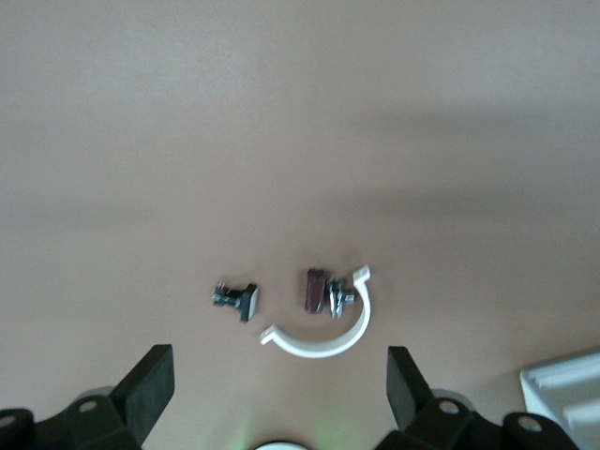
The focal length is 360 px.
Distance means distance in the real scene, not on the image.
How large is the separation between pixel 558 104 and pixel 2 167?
0.728 meters

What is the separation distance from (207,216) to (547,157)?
1.515 ft

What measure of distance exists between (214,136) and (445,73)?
0.975 feet

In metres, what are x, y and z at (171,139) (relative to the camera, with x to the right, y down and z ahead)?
(-0.171, -0.117, 0.470)

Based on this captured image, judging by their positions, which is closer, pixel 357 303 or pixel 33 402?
pixel 357 303

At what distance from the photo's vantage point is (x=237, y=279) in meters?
0.542

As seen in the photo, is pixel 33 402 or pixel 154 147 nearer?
pixel 154 147

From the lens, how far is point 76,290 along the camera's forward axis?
1.813 ft

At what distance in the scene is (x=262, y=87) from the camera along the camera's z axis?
44.6cm

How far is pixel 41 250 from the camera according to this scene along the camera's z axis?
0.530m

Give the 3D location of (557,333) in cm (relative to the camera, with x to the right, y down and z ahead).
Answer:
(40.2, 16.5, 56.9)

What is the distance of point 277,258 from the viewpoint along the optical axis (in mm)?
529

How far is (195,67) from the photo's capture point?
0.439 metres

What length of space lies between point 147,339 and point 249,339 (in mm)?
166

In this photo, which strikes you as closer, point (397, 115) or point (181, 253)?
point (397, 115)

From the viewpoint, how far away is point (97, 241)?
0.523m

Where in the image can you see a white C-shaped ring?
(321, 346)

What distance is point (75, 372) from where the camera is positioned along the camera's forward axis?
610 mm
